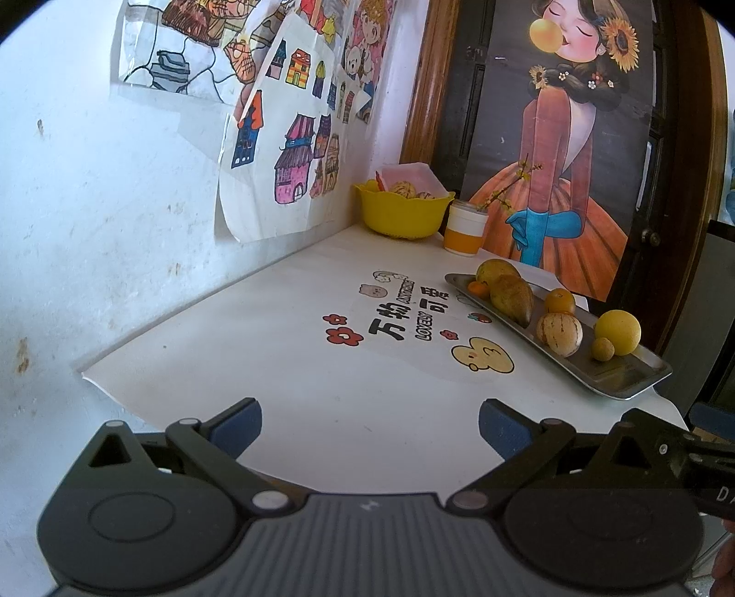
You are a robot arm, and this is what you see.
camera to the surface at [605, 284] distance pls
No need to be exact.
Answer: 0.95 metres, roughly.
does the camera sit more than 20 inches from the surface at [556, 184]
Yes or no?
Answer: yes
